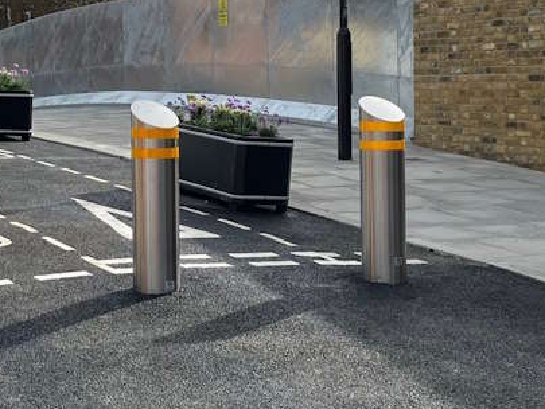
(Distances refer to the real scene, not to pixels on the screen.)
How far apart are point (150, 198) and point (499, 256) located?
3300 millimetres

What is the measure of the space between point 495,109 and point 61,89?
1687 centimetres

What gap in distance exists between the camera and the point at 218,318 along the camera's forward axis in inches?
294

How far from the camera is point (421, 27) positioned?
17277 millimetres

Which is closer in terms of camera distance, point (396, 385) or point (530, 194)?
point (396, 385)

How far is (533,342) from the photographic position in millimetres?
7362

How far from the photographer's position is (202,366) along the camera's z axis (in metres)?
6.40

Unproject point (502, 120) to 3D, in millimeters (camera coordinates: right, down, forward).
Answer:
(2949, -1105, 15977)

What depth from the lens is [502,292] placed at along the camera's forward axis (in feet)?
28.5

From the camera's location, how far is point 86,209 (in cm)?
1136

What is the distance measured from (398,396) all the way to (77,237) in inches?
176

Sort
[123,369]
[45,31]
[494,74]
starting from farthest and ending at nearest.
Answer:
[45,31], [494,74], [123,369]

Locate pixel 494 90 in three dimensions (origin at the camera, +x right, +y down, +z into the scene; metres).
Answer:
(2.87, -1.50, 16.09)

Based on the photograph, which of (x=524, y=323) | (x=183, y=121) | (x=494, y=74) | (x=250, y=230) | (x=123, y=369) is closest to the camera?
(x=123, y=369)

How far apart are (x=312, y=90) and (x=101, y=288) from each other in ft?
46.3

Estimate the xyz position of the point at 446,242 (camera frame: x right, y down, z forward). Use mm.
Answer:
(1456, 317, 10494)

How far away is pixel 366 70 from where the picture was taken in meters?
20.1

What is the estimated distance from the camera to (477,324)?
770cm

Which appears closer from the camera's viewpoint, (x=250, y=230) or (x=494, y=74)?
(x=250, y=230)

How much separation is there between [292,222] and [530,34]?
5.58 meters

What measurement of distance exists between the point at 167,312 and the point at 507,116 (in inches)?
366

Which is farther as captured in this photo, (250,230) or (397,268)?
(250,230)

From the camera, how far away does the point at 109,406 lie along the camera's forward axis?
5645 millimetres
